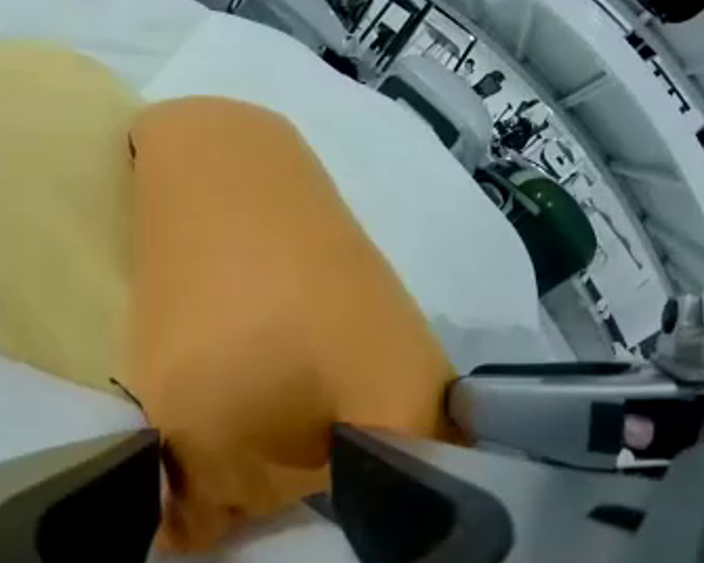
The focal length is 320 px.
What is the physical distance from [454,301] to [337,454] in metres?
0.262

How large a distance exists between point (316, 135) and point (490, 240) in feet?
0.877

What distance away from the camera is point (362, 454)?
101mm

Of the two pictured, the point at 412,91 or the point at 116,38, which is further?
the point at 412,91

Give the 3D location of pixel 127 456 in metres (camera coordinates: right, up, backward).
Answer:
(-0.064, -0.055, -0.072)

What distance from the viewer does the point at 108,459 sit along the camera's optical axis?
0.216 ft

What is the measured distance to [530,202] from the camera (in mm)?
703

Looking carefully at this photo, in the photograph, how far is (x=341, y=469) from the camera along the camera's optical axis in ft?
0.363

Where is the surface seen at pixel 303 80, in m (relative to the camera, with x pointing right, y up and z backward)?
(-0.058, 0.311, -0.443)

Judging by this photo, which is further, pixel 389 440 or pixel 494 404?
pixel 494 404

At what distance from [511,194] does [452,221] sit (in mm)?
420

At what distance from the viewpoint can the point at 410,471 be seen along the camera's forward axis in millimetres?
82

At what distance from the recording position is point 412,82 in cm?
67.3

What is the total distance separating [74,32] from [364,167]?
412 millimetres

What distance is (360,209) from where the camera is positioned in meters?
0.377

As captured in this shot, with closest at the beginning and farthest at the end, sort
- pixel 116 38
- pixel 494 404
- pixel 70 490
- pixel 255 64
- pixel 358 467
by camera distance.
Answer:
pixel 70 490 → pixel 358 467 → pixel 494 404 → pixel 116 38 → pixel 255 64

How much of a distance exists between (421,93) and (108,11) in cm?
62.3

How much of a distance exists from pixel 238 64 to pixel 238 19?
13.2 centimetres

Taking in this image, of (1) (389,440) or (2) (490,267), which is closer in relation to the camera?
(1) (389,440)

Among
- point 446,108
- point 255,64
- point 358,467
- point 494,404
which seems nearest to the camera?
point 358,467

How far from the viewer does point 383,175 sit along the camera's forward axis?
1.374ft

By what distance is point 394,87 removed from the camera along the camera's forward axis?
2.284 feet

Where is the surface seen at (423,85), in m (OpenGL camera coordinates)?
(0.179, 0.427, -0.664)
